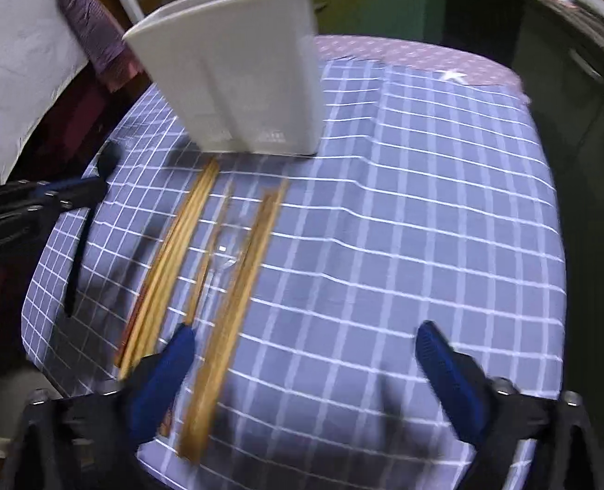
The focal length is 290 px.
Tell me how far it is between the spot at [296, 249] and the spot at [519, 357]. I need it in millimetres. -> 194mm
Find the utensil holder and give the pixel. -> [248, 84]
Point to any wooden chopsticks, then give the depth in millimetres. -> [248, 279], 218mm
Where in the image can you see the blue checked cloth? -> [421, 223]
